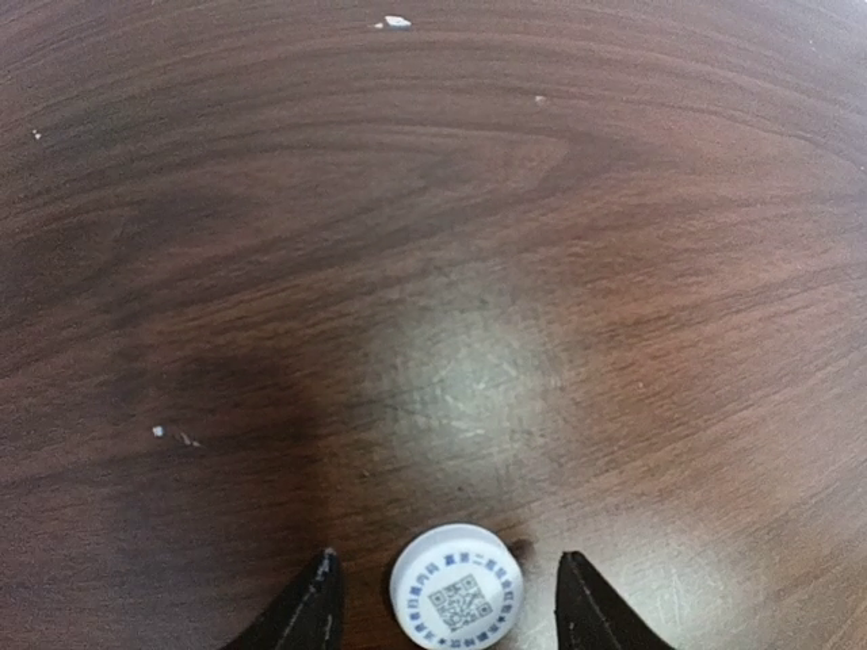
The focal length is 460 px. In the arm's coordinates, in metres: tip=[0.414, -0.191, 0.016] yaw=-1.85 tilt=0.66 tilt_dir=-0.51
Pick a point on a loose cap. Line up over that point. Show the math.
Loose cap: at (457, 589)
Where the gripper would land: (450, 575)
Error right in the image ≈ 0.002 m
Error up in the image ≈ -0.004 m
Image right, in the arm's axes = (cos(yaw), sin(yaw)) = (cos(-1.85), sin(-1.85)) = (-0.276, -0.961)
Image up, in the arm's axes = (-sin(yaw), cos(yaw)) = (0.961, -0.276)
Move = error right · image right + error up · image up = 0.002 · (-0.276, -0.961) + (-0.004) · (0.961, -0.276) = (-0.004, -0.001) m
Target = tip + move = (0.414, -0.191) + (-0.004, -0.001) = (0.410, -0.192) m
Length of the move = √((-0.004)² + (-0.001)²) = 0.004 m
Lined up to begin with (within 0.02 m)? 0.004 < 0.02, so yes
